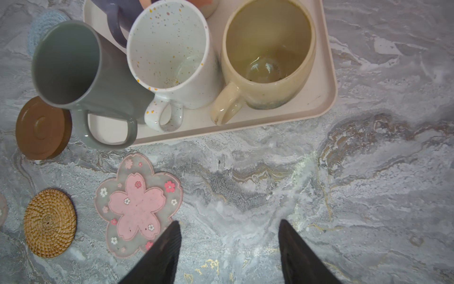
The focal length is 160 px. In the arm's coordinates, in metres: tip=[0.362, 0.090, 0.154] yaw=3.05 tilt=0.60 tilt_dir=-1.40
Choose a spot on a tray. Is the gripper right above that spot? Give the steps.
Tray: pixel (319, 103)
Where the gripper would land: (242, 186)
Offset right in the picture ≈ 0.107 m
Offset up in the picture ≈ 0.108 m
Picture right, in the arm's axes = (cos(yaw), sin(yaw)) = (cos(3.05), sin(3.05)) = (-0.996, 0.091)
Picture up, in the arm's axes = (-sin(yaw), cos(yaw)) = (-0.091, -0.996)
Move = offset right × picture right + offset up × picture up = 0.107 × (-0.996, 0.091) + 0.108 × (-0.091, -0.996) = (-0.116, -0.098) m
Goal = tip + move = (0.362, 0.090) + (-0.116, -0.098) = (0.246, -0.008) m
Distance to move = √((-0.116)² + (-0.098)²) = 0.152 m
Lined up (within 0.02 m)? 0.152 ≥ 0.02, so no
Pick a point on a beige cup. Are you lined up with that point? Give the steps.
Beige cup: pixel (268, 54)
Where the gripper would land: (242, 186)
Offset right in the picture ≈ 0.038 m
Offset up in the picture ≈ 0.172 m
Picture right, in the arm's axes = (cos(yaw), sin(yaw)) = (cos(3.05), sin(3.05)) = (-0.996, 0.091)
Picture up, in the arm's axes = (-sin(yaw), cos(yaw)) = (-0.091, -0.996)
Move = offset right × picture right + offset up × picture up = 0.038 × (-0.996, 0.091) + 0.172 × (-0.091, -0.996) = (-0.053, -0.168) m
Goal = tip + move = (0.362, 0.090) + (-0.053, -0.168) = (0.309, -0.078) m
Distance to move = √((-0.053)² + (-0.168)²) = 0.176 m
Lined up (within 0.02 m)? 0.176 ≥ 0.02, so no
